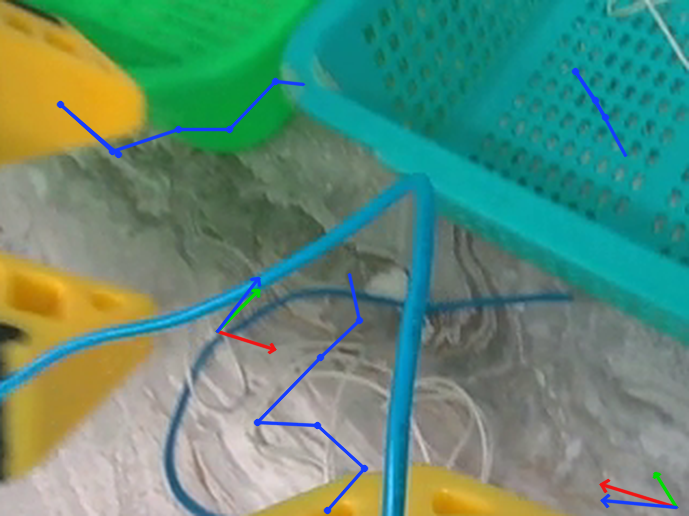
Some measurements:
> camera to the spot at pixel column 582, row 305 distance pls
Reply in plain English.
Along the camera's viewing axis, the spot at pixel column 582, row 305 is 36.2 centimetres out.
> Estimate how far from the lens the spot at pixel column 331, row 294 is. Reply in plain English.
From where the picture was taken, the spot at pixel column 331, row 294 is about 38.5 centimetres away.
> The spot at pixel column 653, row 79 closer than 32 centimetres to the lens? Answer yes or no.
no
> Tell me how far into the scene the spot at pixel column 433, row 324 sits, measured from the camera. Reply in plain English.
In camera coordinates, the spot at pixel column 433, row 324 has a depth of 36.9 centimetres.
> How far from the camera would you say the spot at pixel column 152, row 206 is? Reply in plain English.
The estimated depth of the spot at pixel column 152, row 206 from the camera is 42.7 centimetres.
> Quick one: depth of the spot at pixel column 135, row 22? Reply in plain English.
The spot at pixel column 135, row 22 lies at roughly 48.9 centimetres from the camera.
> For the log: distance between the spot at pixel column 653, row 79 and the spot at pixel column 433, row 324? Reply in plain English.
The 3D distance between the spot at pixel column 653, row 79 and the spot at pixel column 433, row 324 comes to 17.0 centimetres.
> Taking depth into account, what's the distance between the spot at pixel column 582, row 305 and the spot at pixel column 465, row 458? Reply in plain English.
A string stretched from the spot at pixel column 582, row 305 to the spot at pixel column 465, row 458 would measure 8.3 centimetres.
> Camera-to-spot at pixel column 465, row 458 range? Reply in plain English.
The depth of the spot at pixel column 465, row 458 is 33.9 centimetres.
